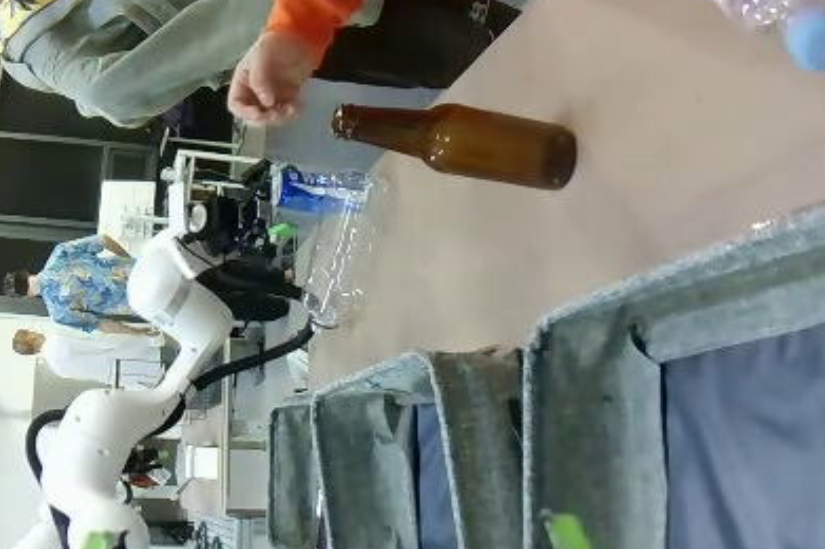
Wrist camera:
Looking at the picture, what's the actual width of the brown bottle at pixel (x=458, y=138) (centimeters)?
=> 5.0 cm.
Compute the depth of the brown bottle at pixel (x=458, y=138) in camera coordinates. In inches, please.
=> 21.4 in.
